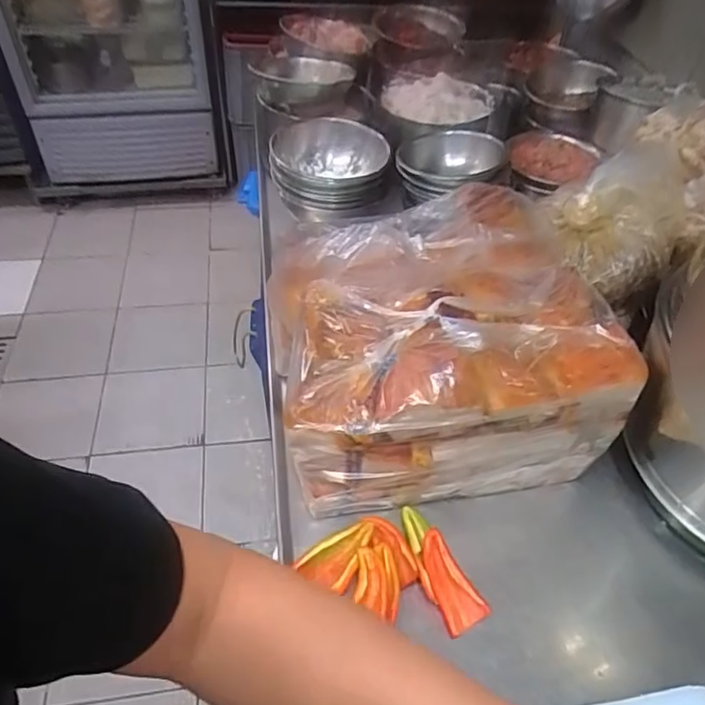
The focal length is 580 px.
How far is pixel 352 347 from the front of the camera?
0.526m

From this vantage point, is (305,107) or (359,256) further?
(305,107)

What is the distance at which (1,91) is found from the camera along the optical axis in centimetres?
228.5

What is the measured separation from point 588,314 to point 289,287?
0.996ft

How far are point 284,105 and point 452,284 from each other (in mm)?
566

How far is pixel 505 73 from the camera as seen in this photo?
1.211 metres

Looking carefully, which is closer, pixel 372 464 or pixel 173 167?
pixel 372 464

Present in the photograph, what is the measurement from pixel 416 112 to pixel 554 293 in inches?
21.80

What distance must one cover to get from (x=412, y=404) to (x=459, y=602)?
19.3 cm

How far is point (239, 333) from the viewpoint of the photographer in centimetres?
137.2

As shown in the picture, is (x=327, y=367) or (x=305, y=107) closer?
(x=327, y=367)

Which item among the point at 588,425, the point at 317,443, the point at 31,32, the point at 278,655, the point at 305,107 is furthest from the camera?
the point at 31,32

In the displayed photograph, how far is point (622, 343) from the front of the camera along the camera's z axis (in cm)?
52.7

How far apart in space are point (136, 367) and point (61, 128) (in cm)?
117.4

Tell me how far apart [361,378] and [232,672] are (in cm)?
24.8

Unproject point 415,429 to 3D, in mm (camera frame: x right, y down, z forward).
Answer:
(52, 64, 483)

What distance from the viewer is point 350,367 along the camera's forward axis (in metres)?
0.517

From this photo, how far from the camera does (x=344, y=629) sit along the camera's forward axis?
1.097 ft

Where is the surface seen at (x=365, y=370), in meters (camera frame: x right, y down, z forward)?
(0.011, 0.016, 0.510)

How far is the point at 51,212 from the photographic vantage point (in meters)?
2.410

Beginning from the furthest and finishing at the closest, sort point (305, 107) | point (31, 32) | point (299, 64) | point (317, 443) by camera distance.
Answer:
1. point (31, 32)
2. point (299, 64)
3. point (305, 107)
4. point (317, 443)

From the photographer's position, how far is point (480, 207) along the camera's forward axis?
671mm

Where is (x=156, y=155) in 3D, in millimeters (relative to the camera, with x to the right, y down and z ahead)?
(-844, -851, 2512)
